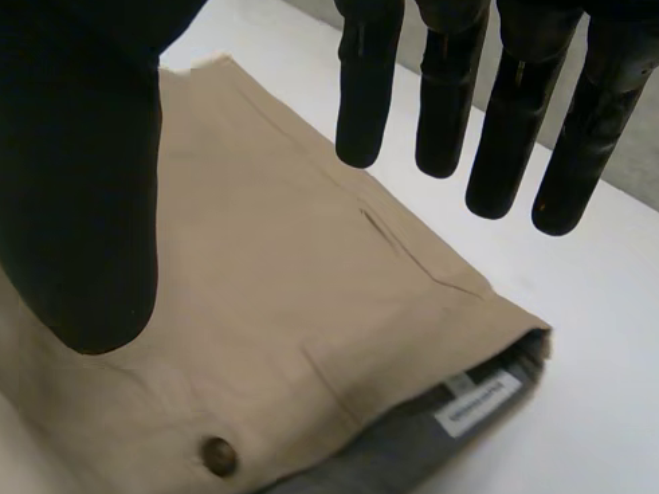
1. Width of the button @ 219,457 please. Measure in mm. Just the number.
20
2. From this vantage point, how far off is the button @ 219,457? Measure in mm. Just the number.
247
